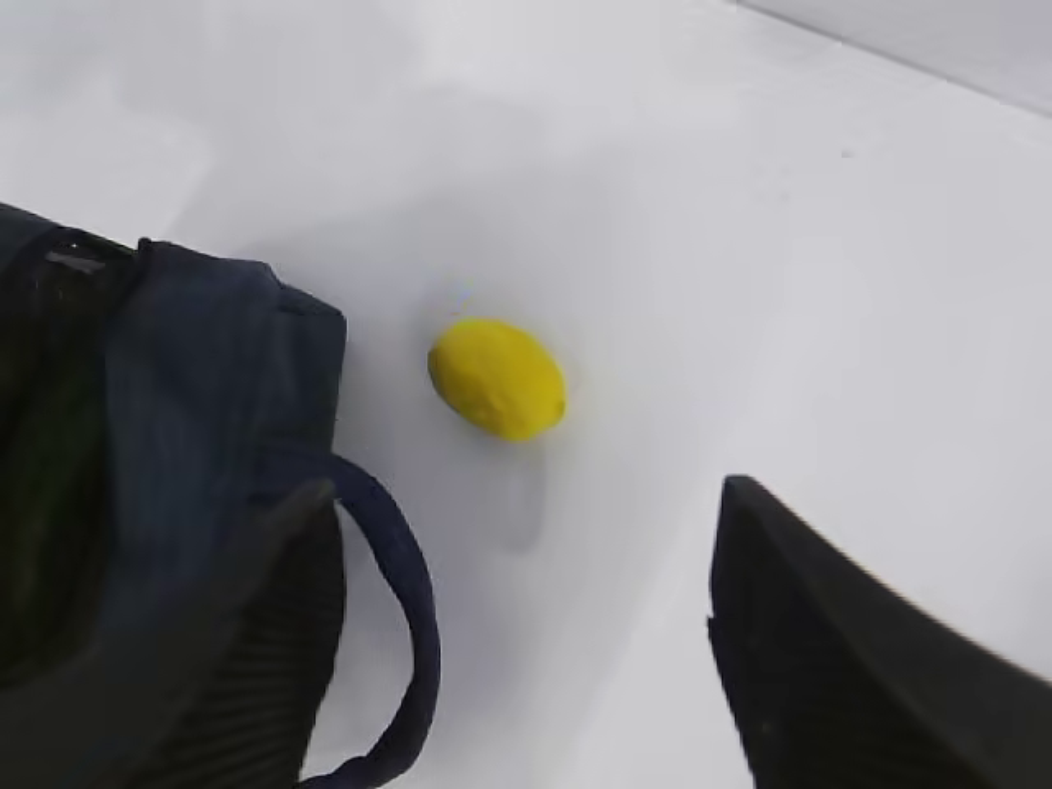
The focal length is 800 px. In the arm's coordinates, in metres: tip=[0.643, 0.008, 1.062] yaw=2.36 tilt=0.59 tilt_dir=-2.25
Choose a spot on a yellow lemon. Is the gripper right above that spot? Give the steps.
Yellow lemon: pixel (497, 377)
Where the gripper would land: (549, 508)
Error right in the picture ≈ -0.024 m
Error up in the picture ≈ 0.064 m
Picture right, in the arm's axes = (cos(yaw), sin(yaw)) = (cos(2.36), sin(2.36)) = (-0.710, 0.704)
Picture up, in the arm's axes = (-sin(yaw), cos(yaw)) = (-0.704, -0.710)
Move = error right × picture right + error up × picture up = -0.024 × (-0.710, 0.704) + 0.064 × (-0.704, -0.710) = (-0.028, -0.062) m
Goal = tip + move = (0.643, 0.008) + (-0.028, -0.062) = (0.615, -0.054) m
Distance to move = √((-0.028)² + (-0.062)²) = 0.068 m
Lined up (within 0.02 m)? 0.068 ≥ 0.02, so no
